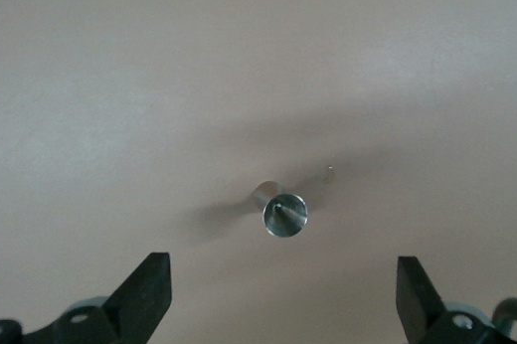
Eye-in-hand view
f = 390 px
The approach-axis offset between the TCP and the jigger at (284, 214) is 24.4 cm.
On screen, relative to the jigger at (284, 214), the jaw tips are lower.
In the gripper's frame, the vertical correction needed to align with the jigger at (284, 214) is 5.0 cm down.
